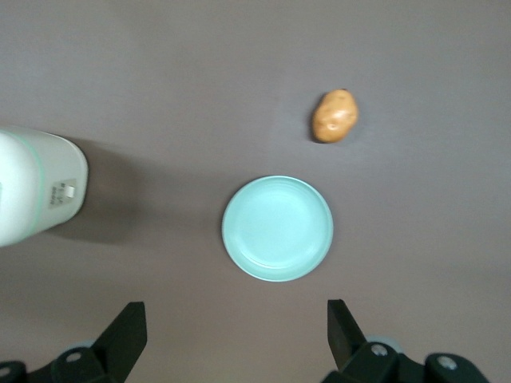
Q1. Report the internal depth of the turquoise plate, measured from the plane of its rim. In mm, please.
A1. roughly 13 mm

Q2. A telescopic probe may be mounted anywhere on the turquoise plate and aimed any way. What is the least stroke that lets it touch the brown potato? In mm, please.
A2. roughly 77 mm

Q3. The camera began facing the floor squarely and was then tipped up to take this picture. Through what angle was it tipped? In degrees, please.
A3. roughly 8°

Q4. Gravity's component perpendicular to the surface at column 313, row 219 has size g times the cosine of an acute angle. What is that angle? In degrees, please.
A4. roughly 11°

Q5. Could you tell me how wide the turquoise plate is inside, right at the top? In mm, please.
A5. roughly 187 mm

